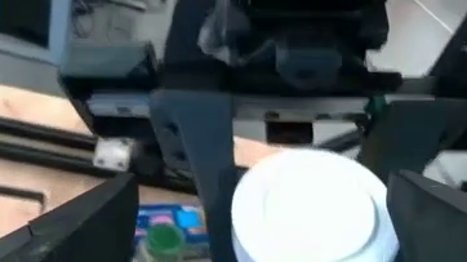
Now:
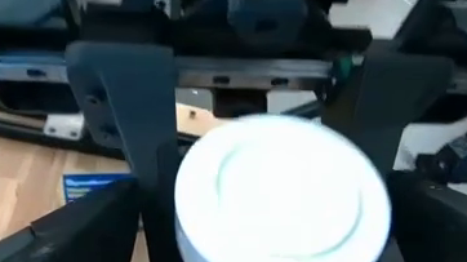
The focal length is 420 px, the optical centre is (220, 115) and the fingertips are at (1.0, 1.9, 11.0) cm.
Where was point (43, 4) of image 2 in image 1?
[132, 59]
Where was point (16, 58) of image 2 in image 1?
[108, 99]
